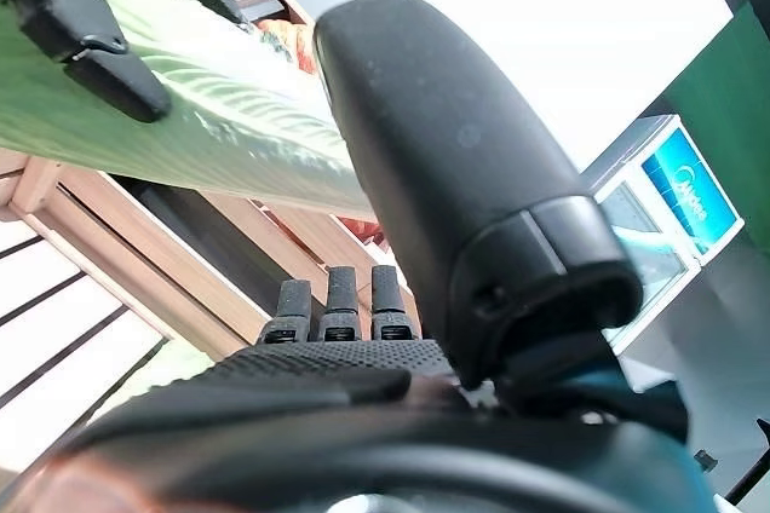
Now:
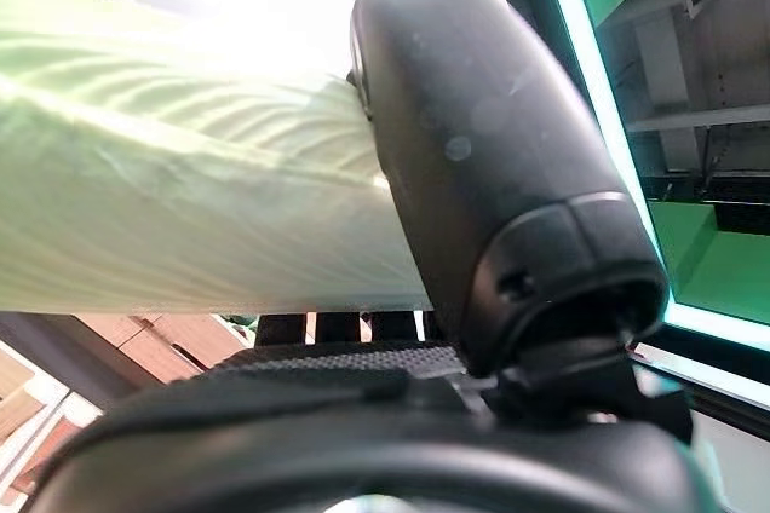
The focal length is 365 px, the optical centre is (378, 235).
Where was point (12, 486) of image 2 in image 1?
hidden
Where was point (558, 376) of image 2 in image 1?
on the gripper
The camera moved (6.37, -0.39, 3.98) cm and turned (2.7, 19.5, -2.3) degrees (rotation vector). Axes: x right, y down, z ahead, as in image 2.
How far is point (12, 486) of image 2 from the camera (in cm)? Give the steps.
Match in image 1: hidden, so can't triangulate
Depth by eye ≈ 33.5 cm
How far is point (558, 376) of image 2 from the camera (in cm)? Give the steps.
Match in image 1: it moves with the camera, so can't triangulate
Depth by eye ≈ 5.3 cm
